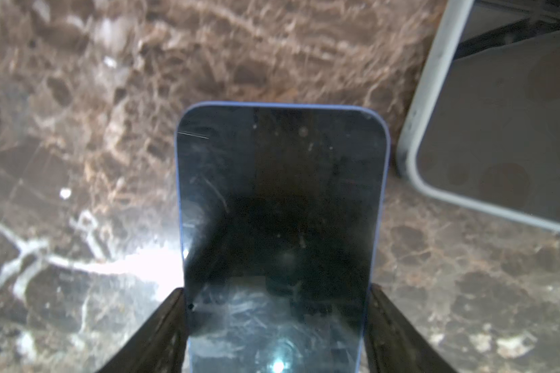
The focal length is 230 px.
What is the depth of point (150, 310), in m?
0.100
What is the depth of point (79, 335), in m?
0.103
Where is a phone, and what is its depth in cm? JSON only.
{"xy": [281, 170], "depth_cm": 7.6}
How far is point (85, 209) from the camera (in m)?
0.091
